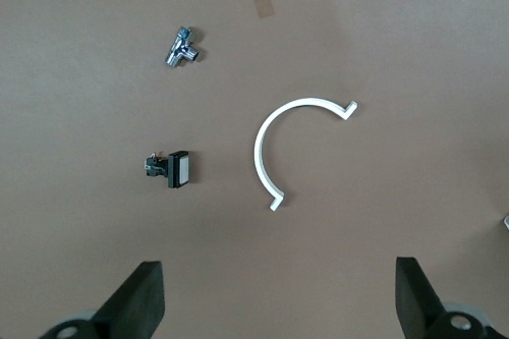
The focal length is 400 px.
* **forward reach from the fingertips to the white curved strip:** 41.3 cm
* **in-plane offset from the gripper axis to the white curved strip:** right by 6.6 cm, up by 3.3 cm
